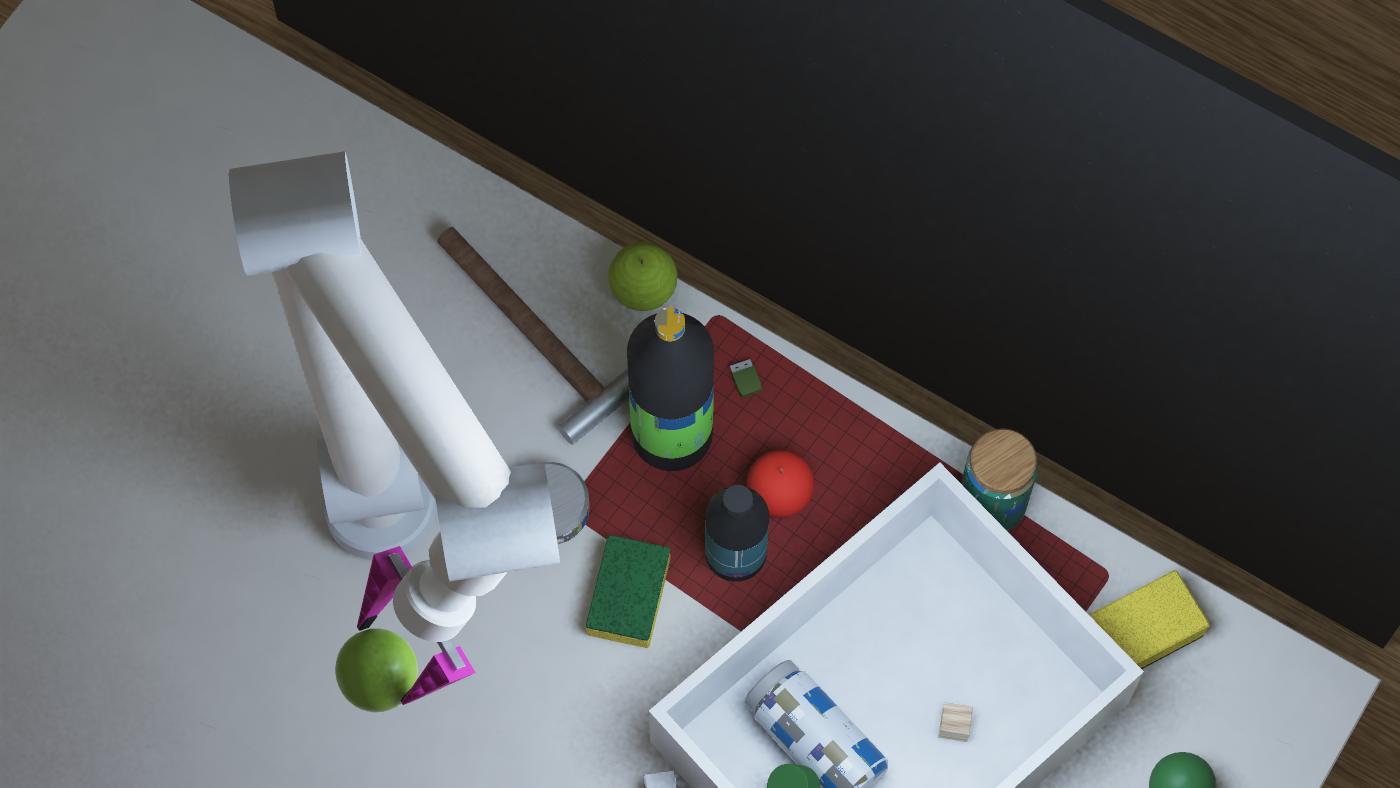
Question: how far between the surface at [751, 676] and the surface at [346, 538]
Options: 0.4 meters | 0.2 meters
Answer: 0.4 meters

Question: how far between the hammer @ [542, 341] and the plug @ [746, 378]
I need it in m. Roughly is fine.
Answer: 0.2 meters.

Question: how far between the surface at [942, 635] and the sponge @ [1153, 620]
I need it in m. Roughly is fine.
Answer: 0.2 meters.

